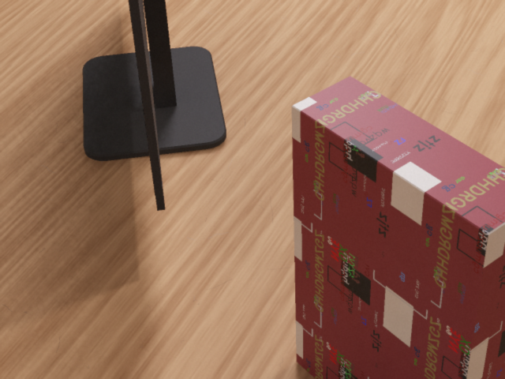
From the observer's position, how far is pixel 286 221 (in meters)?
1.06

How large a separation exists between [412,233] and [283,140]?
1.671 feet

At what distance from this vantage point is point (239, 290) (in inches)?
38.83

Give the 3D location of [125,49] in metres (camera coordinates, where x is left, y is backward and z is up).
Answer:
(0.172, -1.344, 0.190)

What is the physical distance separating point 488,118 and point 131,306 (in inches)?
19.64

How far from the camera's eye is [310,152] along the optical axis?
73.6cm

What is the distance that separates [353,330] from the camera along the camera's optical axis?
31.54 inches

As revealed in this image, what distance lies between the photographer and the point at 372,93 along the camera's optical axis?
2.412 ft

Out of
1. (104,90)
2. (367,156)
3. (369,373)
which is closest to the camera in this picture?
(367,156)

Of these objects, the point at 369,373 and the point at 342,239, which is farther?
the point at 369,373

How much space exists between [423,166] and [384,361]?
0.19 metres

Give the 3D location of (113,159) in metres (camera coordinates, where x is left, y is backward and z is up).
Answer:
(0.162, -1.154, 0.035)

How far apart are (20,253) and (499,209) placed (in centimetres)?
57.8

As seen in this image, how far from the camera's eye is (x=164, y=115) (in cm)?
120.5

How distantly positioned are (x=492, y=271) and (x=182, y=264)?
0.44 m

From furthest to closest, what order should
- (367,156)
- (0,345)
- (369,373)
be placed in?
(0,345), (369,373), (367,156)

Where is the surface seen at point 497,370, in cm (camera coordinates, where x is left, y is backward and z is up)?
(-18.1, -73.2, -13.4)

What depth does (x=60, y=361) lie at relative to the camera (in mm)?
926

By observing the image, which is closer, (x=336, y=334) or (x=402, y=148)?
(x=402, y=148)

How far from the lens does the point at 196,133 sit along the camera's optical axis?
117.4cm

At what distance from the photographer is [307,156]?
742mm

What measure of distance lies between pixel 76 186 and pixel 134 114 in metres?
0.14

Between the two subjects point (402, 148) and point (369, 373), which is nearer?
point (402, 148)
